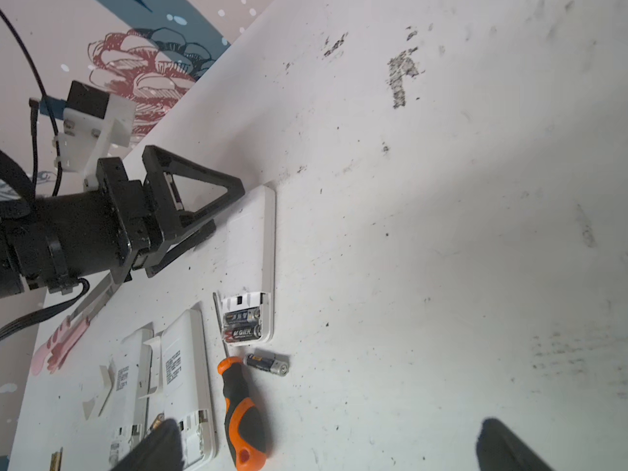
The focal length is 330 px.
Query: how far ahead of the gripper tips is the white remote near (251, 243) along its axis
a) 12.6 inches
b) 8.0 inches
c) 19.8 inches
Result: b
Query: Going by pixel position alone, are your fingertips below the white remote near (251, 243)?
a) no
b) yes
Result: b
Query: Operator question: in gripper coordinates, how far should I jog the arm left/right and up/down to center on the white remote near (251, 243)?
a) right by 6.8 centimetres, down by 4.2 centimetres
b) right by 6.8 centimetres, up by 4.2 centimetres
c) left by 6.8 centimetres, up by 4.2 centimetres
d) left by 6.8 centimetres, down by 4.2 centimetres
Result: d
